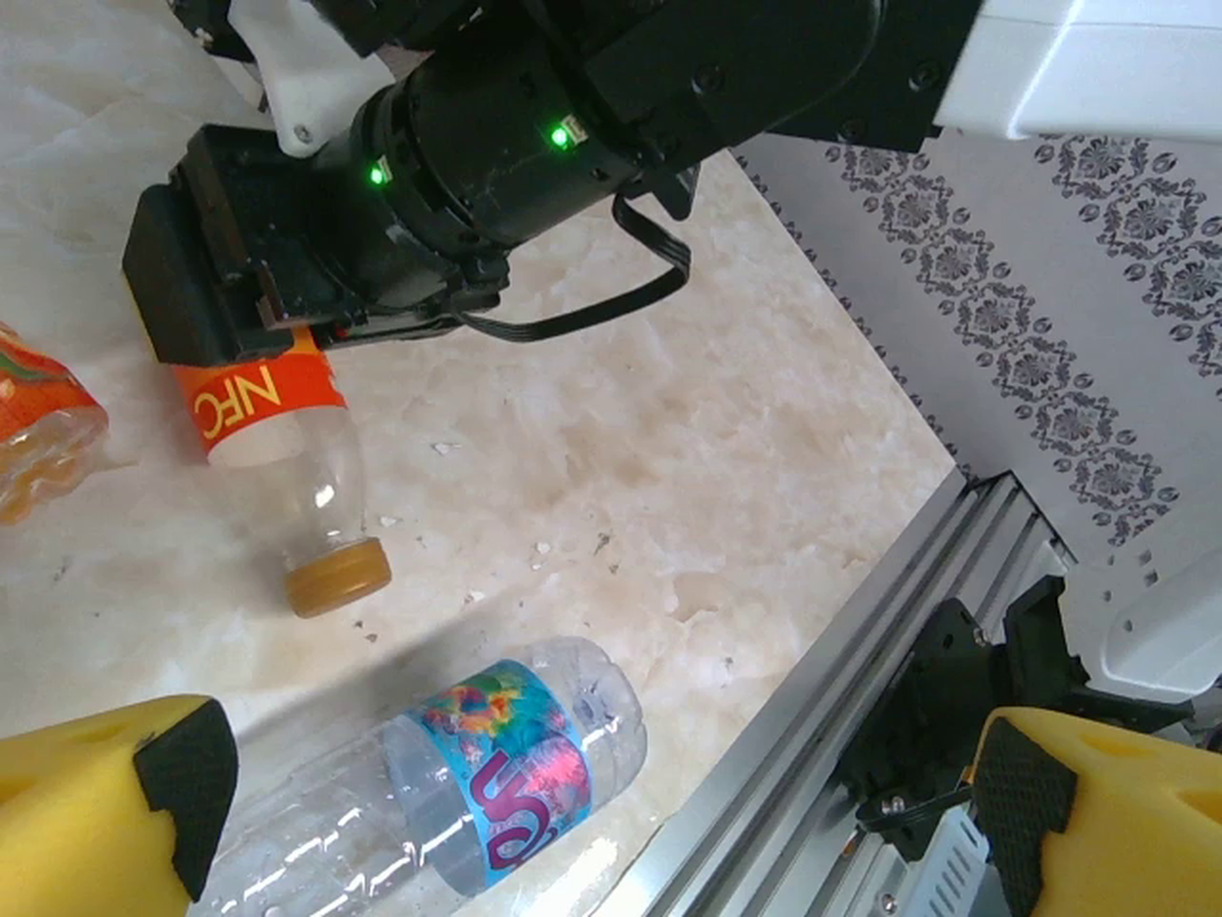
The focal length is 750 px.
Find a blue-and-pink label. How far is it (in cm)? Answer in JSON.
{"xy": [506, 740], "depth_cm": 25.9}
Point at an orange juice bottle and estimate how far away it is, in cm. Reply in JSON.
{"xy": [52, 428], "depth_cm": 24.3}
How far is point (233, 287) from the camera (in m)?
0.23
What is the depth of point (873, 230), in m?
0.71
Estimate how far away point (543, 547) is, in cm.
39.0
